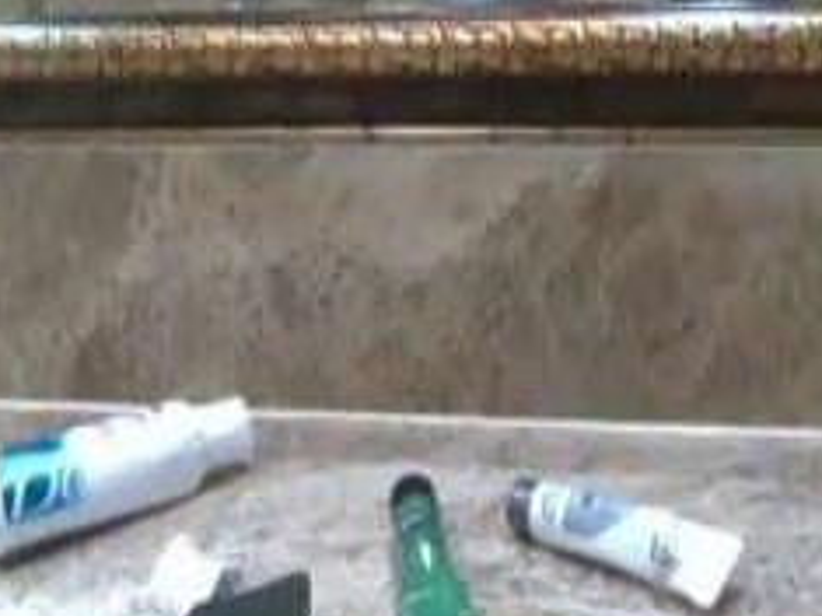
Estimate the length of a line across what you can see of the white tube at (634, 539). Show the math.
True size ≈ 11.2 cm
Opposite edges: (508, 491), (730, 576)
Size in the image = sqrt((730 - 508)^2 + (576 - 491)^2) = 238 px
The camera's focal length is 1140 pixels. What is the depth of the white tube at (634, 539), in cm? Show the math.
Distance = focal length * true size / size in the image = 1140 * 11.2 / 238 = 53.6 cm
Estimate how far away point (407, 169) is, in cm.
63.9
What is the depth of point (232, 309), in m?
0.669
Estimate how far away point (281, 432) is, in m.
0.656
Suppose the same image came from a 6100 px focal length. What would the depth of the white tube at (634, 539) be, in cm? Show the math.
Distance = focal length * true size / size in the image = 6100 * 11.2 / 238 = 287.1 cm
